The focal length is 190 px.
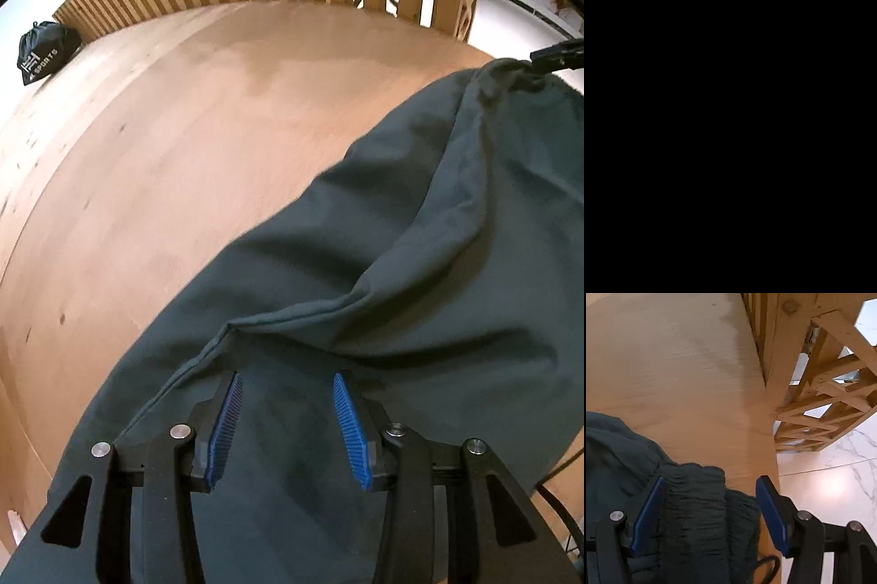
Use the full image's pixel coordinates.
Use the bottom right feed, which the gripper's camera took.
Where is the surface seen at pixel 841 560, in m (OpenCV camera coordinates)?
(0.049, 0.052, 0.058)

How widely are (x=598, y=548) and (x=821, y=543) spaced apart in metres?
0.085

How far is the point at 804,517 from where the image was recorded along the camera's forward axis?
77mm

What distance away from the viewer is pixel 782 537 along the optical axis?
72 millimetres

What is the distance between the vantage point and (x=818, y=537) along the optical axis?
6.5 centimetres

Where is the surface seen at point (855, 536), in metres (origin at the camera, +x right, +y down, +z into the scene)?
(0.056, 0.043, 0.062)

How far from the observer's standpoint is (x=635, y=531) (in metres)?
0.062

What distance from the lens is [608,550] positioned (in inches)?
1.92

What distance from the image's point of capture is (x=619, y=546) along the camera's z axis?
0.052 m

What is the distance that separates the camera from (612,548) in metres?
0.050

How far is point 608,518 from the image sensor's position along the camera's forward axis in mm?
65
